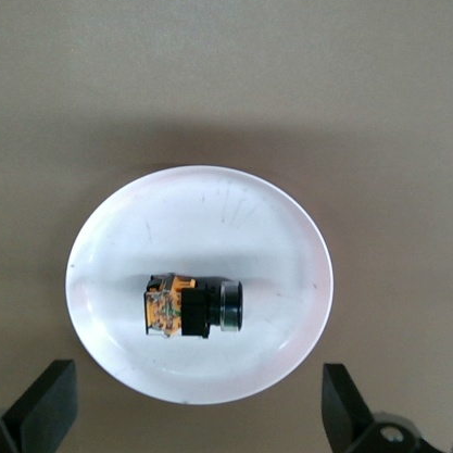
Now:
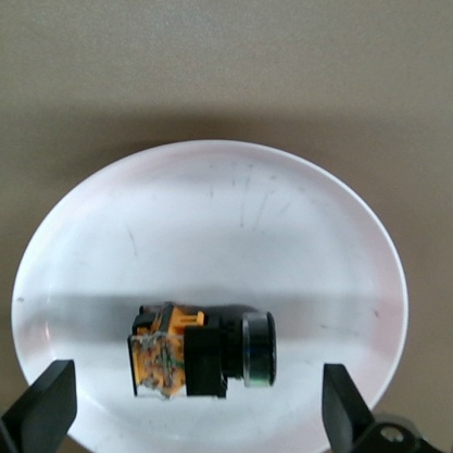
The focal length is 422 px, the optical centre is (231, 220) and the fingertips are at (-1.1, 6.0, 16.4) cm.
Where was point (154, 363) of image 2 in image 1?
[161, 311]
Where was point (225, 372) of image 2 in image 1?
[208, 320]
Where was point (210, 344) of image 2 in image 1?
[198, 300]
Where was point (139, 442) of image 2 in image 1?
[146, 373]
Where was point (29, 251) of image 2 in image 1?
[80, 236]
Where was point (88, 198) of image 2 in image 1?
[120, 200]
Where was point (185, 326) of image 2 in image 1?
[182, 288]
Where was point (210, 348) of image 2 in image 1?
[198, 303]
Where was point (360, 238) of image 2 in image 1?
[303, 234]
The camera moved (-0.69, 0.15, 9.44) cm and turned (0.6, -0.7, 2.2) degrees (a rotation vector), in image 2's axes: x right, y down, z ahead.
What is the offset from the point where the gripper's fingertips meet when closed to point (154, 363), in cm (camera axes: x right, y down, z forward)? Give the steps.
Same point in image 1: (161, 311)
Lens distortion: small
With the camera's turn undone = (161, 311) rotated by (-0.6, 0.7, -2.2) degrees = (170, 318)
Shift in y = 318 - 363 = -45 px
Pixels from centre = 318 - 220 = 98 px
Depth = (focal length · move down - pixels from centre · move ahead) / shift = (422 · 0.15 - 98 · 9.44) / (-45) = (63.3 - 925.12) / (-45) = -861.82 / (-45) = 19.2 cm
Right of the camera = (x - centre x) · depth / focal length = (154 - 231) · 19.2 / 422 = -3.5 cm
Down from the camera = (y - centre y) · depth / focal length = (363 - 220) · 19.2 / 422 = 6.5 cm
From the fingertips = (right, down, depth) - fingertips = (-3.5, 6.5, 19.2) - (-1.1, 6.0, 16.4) = (-2.4, 0.5, 2.8) cm
Between the fingers? no
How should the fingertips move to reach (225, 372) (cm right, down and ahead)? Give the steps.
Same point in image 1: (208, 320)
Lens distortion: small
With the camera's turn undone = (208, 320) rotated by (-0.6, 0.7, -2.2) degrees = (217, 325)
Shift in y = 325 - 372 = -47 px
Pixels from centre = 325 - 220 = 105 px
Depth = (focal length · move down - pixels from centre · move ahead) / shift = (422 · 0.15 - 105 · 9.44) / (-47) = (63.3 - 991.2) / (-47) = -927.9 / (-47) = 19.7 cm
Right of the camera = (x - centre x) · depth / focal length = (225 - 231) · 19.7 / 422 = -0.3 cm
Down from the camera = (y - centre y) · depth / focal length = (372 - 220) · 19.7 / 422 = 7.1 cm
From the fingertips = (right, down, depth) - fingertips = (-0.3, 7.1, 19.7) - (-1.1, 6.0, 16.4) = (0.8, 1.1, 3.3) cm
Between the fingers? no
